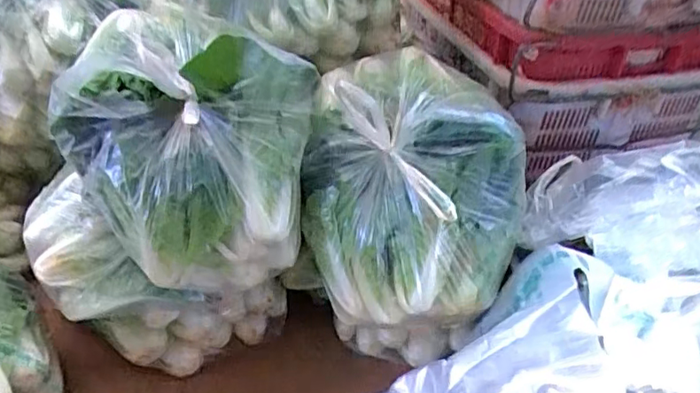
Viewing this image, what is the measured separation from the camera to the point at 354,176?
0.708 m

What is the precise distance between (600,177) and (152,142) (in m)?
0.557

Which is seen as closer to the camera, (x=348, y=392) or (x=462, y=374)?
(x=462, y=374)

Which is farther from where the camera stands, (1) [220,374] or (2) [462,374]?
(1) [220,374]

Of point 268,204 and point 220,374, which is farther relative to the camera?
point 220,374

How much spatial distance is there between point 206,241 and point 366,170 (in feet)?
0.708

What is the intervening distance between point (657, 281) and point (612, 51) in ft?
1.339

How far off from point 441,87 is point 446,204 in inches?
8.16

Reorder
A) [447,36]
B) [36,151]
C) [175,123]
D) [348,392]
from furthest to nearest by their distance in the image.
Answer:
[447,36] → [36,151] → [348,392] → [175,123]

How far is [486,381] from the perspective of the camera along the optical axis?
0.656 m

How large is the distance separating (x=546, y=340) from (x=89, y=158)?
0.576m

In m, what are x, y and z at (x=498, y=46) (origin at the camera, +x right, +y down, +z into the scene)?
(0.242, -0.245, 0.921)

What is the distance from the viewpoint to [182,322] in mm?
834

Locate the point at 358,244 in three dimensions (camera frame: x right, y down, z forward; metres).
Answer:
(0.011, 0.061, 0.711)

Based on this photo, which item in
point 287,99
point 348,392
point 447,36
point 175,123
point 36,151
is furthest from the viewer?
point 447,36

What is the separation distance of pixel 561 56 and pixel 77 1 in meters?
0.811

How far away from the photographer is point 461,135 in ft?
2.220

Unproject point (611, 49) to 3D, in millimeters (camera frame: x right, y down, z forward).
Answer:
(422, -238, 911)

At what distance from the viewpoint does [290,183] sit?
2.271ft

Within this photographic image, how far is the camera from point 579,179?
2.517ft

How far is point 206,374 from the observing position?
0.870 m

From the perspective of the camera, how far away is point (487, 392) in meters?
0.653

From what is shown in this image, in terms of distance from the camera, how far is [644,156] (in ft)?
2.420
